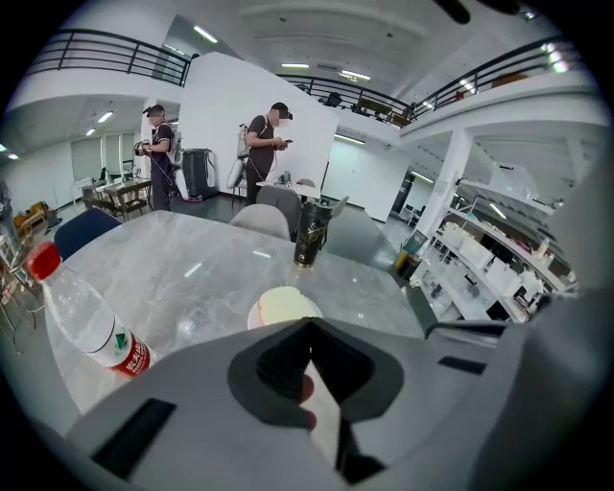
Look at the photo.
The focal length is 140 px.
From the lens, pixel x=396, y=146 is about 309.4 centimeters away.
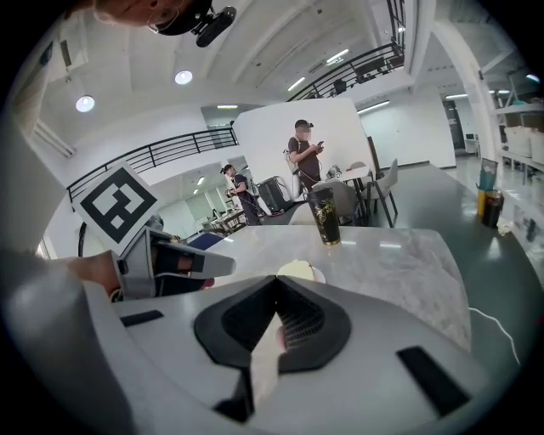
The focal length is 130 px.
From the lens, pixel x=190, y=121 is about 334.8 centimeters away.
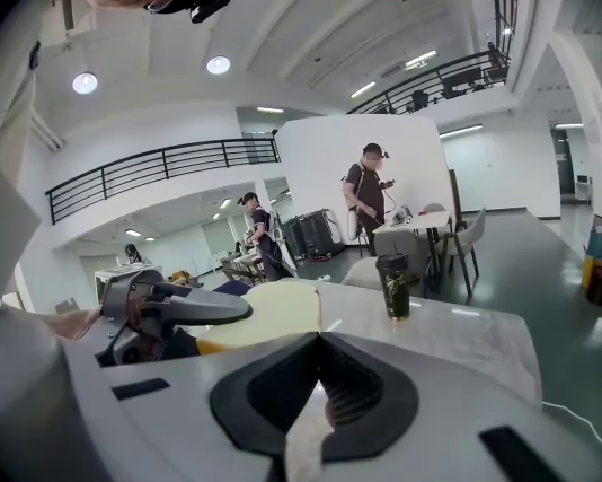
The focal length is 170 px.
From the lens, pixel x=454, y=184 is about 261.2 centimeters away.
